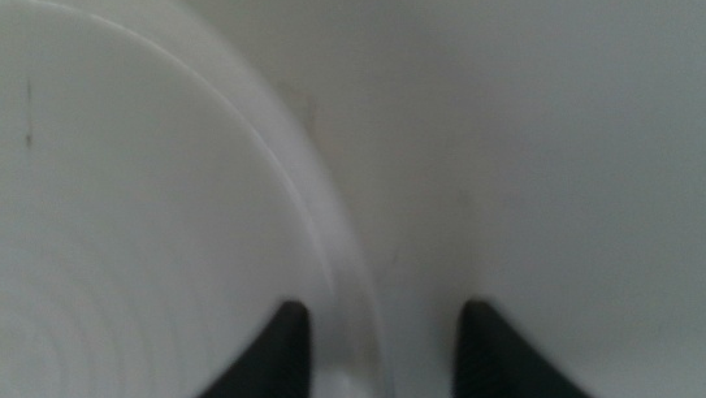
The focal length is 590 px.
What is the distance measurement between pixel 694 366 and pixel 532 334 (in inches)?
1.67

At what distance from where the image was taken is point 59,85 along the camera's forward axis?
0.417 ft

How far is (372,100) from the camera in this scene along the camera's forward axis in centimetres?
12.3

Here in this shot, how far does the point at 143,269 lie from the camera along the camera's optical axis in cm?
13.0

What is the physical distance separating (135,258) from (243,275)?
0.080ft

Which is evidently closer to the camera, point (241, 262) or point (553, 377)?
point (553, 377)

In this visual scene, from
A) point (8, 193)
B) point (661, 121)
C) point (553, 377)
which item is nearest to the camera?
point (553, 377)

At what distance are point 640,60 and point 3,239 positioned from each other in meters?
0.141

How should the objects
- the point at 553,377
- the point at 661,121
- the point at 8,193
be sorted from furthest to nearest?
the point at 8,193
the point at 661,121
the point at 553,377

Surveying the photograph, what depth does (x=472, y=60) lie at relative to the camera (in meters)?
0.118

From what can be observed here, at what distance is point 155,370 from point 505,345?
7.8 cm

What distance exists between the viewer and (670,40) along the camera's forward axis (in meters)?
0.111

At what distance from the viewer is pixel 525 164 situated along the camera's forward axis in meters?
0.119

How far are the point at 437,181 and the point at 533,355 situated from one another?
0.040 metres

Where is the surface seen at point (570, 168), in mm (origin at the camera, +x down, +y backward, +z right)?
(-6, -117, 43)

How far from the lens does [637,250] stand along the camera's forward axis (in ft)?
0.382

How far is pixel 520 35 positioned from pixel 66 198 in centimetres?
10.2

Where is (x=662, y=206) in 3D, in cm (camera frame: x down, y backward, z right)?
(0.1, -11.5, 6.0)

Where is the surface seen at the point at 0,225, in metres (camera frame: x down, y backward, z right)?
(0.006, -0.134, -0.080)

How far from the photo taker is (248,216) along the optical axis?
0.124 meters

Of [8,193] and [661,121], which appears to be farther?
[8,193]

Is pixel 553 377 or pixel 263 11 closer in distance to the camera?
pixel 553 377

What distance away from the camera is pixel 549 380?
3.56 inches
